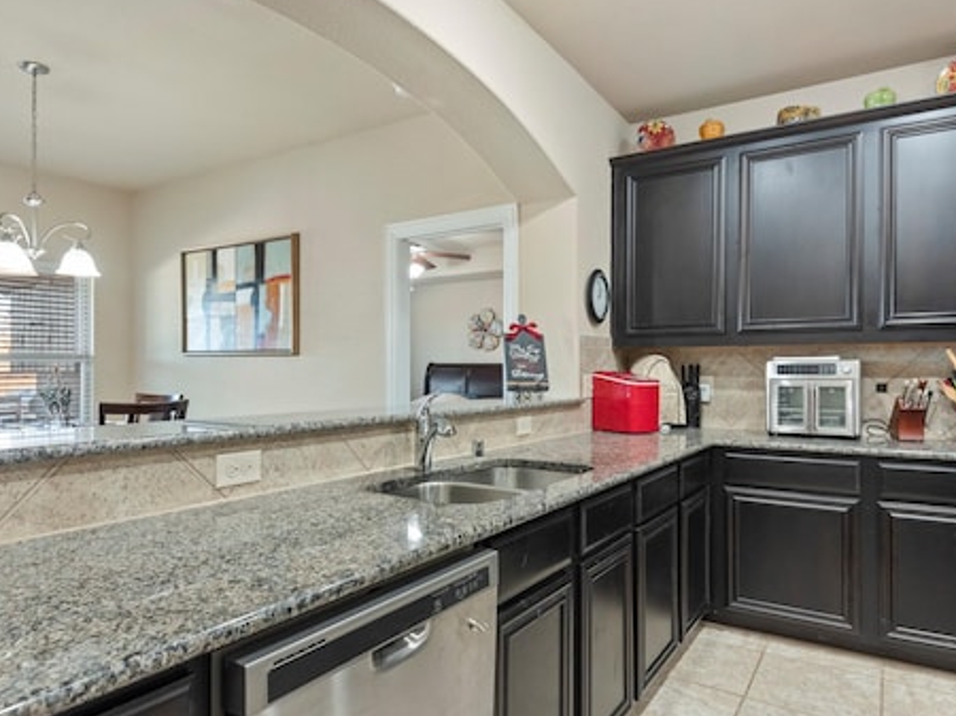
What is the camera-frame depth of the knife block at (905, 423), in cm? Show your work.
Edge pixels: (896, 399), (897, 441)
Actual size across the view ≈ 18.9 cm
Size in pixels = √((897 − 896)² + (441 − 399)²) = 42 px
Focal length ≈ 630 px
Distance from the camera = focal length × actual size / size in pixels = 630 × 18.9 / 42 = 283.5 cm
